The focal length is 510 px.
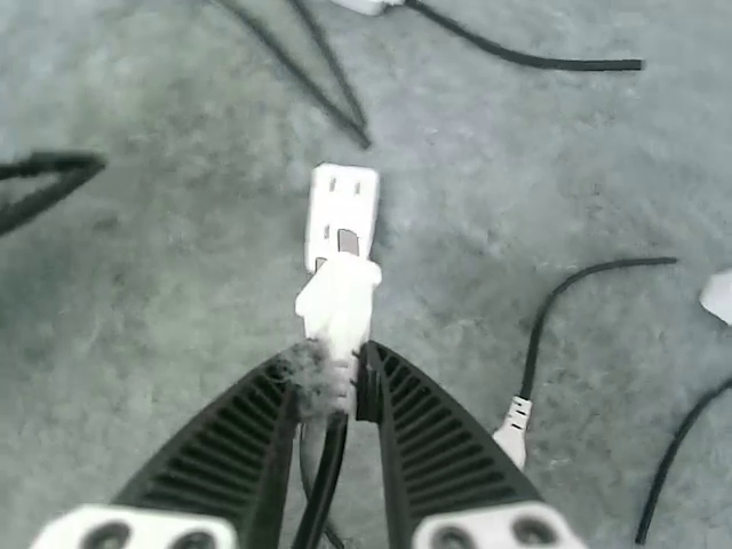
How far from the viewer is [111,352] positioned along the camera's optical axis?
0.791 feet

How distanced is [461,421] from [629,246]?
21.9 cm

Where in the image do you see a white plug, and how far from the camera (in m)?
(341, 297), 0.137 m

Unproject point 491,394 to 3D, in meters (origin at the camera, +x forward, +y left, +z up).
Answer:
(0.265, -0.058, -0.061)

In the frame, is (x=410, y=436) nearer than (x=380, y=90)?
Yes

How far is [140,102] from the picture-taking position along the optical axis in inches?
9.76

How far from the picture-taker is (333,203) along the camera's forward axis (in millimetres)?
240

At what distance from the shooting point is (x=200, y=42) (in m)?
0.253

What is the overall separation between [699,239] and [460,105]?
15.1 cm

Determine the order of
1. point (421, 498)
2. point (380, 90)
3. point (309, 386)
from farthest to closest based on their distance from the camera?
1. point (380, 90)
2. point (309, 386)
3. point (421, 498)

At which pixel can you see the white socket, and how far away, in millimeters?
(343,212), 240 millimeters

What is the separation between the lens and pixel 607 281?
27.6 centimetres

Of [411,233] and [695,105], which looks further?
[695,105]

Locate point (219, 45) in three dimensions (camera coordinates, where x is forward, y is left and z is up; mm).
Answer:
(254, 78, 113)

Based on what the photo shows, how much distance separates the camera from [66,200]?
241 mm

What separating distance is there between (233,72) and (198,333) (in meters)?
0.128

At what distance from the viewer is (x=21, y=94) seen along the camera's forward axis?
0.241 meters

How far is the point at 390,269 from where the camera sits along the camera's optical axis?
0.855 feet

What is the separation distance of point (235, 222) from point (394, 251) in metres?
0.079
